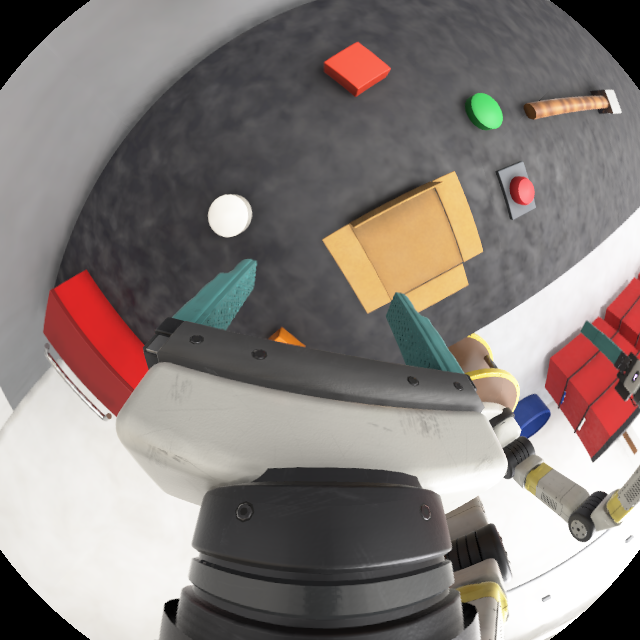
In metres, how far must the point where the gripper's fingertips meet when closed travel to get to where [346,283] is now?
0.23

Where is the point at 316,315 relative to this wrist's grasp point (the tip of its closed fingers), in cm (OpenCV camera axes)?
(-1.0, 1.6, 26.0)

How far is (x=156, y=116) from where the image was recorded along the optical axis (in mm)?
240

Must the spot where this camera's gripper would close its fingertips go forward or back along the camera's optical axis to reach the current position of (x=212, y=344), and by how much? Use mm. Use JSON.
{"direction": "back", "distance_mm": 117}

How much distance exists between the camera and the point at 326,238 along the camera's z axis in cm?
36.5

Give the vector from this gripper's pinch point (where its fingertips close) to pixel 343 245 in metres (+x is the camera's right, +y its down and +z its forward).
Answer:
(0.035, -0.097, 0.187)

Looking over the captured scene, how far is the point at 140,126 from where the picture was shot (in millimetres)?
244

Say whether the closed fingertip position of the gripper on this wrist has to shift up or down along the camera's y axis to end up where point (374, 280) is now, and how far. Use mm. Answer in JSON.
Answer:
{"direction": "up", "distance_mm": 44}

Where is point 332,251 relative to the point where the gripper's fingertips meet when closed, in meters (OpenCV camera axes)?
(0.017, -0.088, 0.192)

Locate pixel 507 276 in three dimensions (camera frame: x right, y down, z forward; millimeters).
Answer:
(397, -92, 387)

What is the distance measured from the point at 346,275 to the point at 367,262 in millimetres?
42

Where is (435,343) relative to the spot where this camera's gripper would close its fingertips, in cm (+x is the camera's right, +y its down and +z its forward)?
(6.1, 3.7, -6.2)

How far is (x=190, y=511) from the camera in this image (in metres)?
1.22

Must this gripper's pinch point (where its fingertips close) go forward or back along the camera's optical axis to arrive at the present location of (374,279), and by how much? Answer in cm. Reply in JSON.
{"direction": "forward", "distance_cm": 21.5}

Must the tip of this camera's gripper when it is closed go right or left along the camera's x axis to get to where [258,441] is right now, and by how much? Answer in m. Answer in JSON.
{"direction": "left", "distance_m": 0.016}

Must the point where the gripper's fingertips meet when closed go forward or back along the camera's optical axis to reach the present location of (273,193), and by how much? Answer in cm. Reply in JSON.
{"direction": "forward", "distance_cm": 15.0}

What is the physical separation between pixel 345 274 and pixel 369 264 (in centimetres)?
4.4

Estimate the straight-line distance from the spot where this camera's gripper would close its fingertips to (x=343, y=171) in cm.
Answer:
24.5

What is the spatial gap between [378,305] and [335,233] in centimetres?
15.2

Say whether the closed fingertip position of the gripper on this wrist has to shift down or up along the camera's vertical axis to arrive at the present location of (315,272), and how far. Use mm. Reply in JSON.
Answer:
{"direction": "up", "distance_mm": 57}
